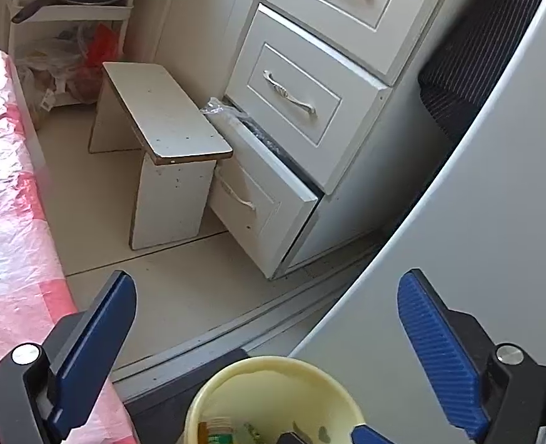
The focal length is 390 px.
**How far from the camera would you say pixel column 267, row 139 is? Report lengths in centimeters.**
73.7

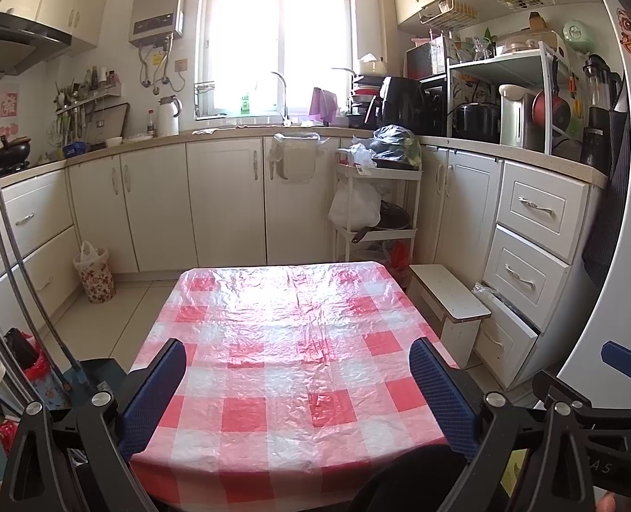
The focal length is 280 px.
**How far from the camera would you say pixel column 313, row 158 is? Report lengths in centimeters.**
115.9

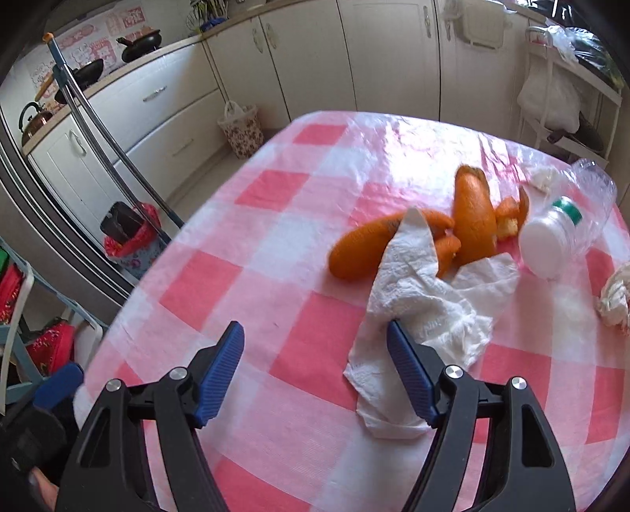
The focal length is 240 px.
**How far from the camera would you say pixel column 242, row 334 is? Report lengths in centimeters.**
11.6

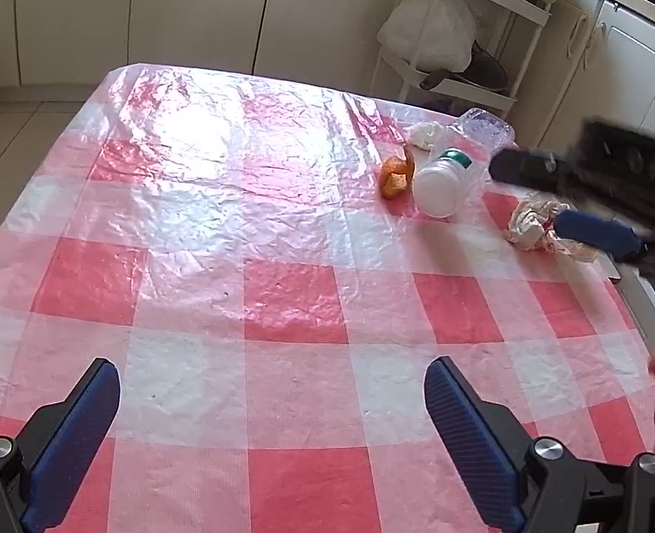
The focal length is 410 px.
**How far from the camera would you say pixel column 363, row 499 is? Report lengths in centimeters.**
15.8

